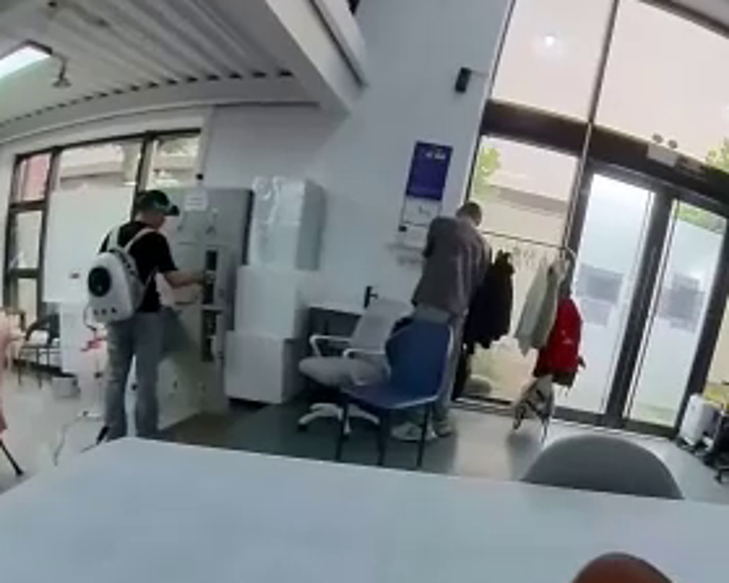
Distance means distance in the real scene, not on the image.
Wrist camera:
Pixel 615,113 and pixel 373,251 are 256 cm apart.
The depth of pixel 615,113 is 324 cm.
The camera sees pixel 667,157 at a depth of 304 cm.
